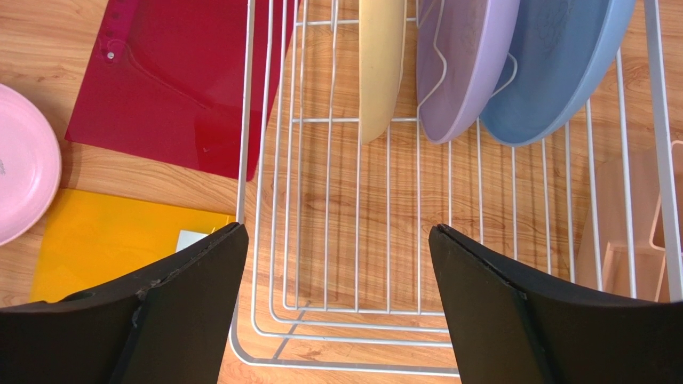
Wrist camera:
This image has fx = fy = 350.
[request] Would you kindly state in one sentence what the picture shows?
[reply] The picture shows a view from above of a gripper's two dark fingers over a white wire dish rack holding several coloured plates, with other colourful items lying around it on a wood-grain surface.
[request] For the spot at pixel (427, 61) and the light blue plate near (553, 64), which is farther from the camera?
[reply] The spot at pixel (427, 61)
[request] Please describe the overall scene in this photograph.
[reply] A white wire rack rests on a wood-grain surface, with a cream plate, a purple plate and a blue plate standing upright in it. To the left lie a pink plate, a dark red folder-like item and a yellow flat item, while a brownish-pink container is partly visible on the right. Two dark gripper fingers extend into the view from the bottom.
[request] From the camera, how far is the cream plate near (379, 64)? No need to be exact.
[reply] 8 inches
